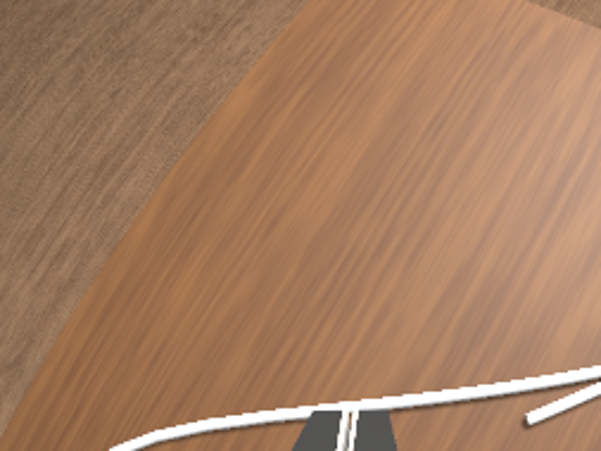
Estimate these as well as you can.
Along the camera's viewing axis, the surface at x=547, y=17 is 0.257 m out.
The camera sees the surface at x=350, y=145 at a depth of 0.251 m.
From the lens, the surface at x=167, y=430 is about 0.215 m away.
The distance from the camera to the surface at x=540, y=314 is 0.201 m.
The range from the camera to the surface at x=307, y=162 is 0.253 m.
